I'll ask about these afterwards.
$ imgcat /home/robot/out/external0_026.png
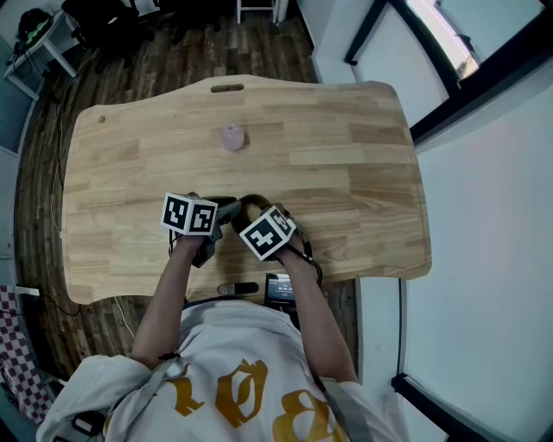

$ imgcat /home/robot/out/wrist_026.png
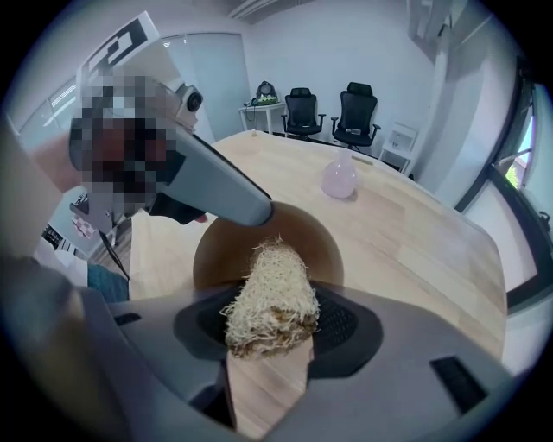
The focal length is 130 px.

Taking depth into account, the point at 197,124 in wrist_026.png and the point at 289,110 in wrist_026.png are 1.64 meters apart.
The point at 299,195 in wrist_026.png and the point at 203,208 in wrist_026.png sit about 0.24 meters from each other.
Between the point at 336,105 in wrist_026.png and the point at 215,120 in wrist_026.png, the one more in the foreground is the point at 336,105 in wrist_026.png.
